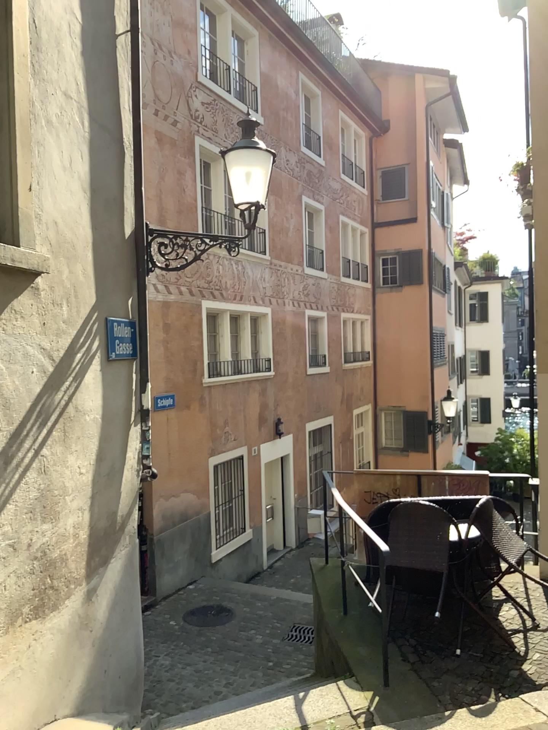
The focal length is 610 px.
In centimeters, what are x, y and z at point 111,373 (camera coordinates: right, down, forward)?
(-119, 8, 441)

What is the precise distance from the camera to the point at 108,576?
4.45m

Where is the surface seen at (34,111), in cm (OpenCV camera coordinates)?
(-137, -143, 346)

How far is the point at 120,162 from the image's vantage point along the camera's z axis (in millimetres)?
4609

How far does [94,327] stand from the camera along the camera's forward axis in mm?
4133

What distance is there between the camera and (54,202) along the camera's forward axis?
361 centimetres

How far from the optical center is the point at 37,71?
351 cm

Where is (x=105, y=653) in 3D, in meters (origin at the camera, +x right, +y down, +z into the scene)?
(-1.25, 2.14, 4.49)

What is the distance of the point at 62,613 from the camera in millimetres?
3713

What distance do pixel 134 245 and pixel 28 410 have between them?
1890 millimetres

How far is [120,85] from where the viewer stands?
4.66m

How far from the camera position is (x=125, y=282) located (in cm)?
466

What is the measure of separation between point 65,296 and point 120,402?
43.0 inches

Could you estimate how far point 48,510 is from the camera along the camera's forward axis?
3.55 m

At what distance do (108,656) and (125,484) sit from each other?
1.27 metres
